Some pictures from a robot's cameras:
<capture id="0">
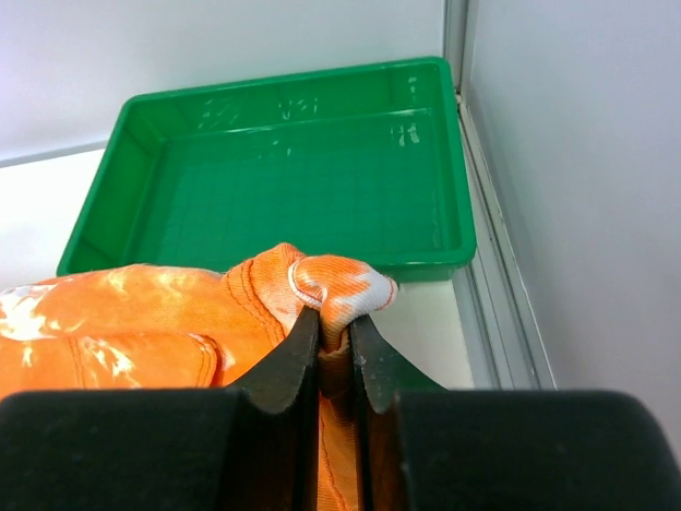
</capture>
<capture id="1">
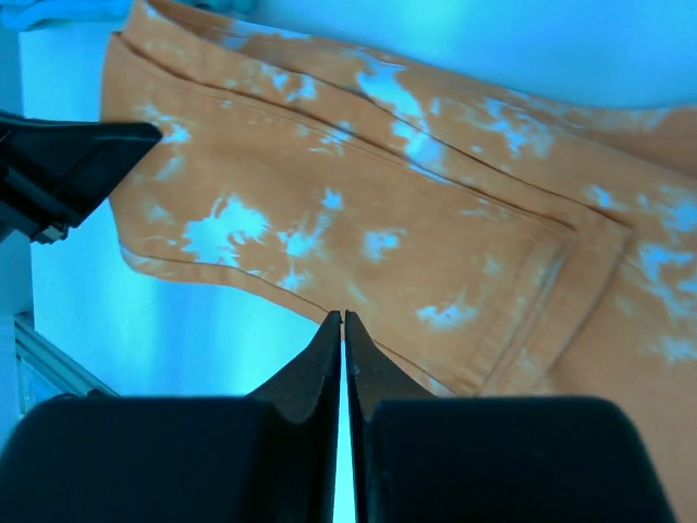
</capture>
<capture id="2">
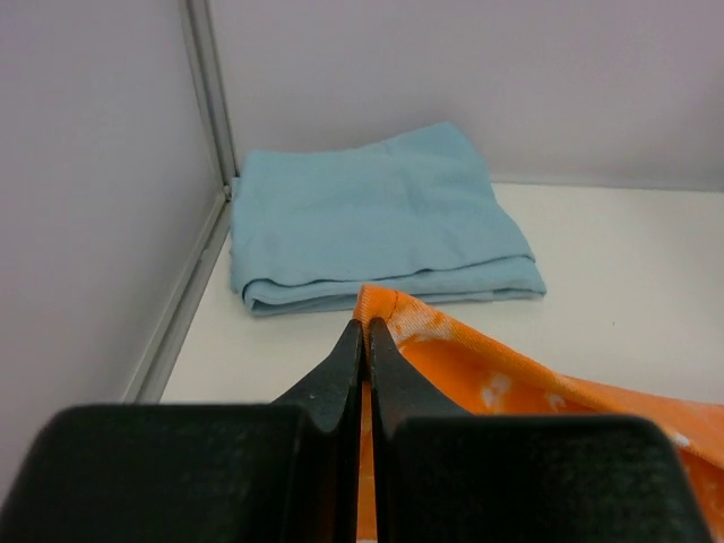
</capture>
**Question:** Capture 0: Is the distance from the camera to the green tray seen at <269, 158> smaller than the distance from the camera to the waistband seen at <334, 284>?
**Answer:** no

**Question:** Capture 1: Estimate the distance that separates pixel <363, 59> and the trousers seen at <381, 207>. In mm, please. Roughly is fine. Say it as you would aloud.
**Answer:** ninety-seven millimetres

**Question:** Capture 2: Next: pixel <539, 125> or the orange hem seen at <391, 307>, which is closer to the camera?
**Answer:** the orange hem seen at <391, 307>

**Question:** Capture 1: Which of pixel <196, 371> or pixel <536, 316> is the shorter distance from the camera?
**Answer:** pixel <536, 316>

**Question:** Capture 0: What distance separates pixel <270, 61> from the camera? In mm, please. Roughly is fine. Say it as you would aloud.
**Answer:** five hundred four millimetres

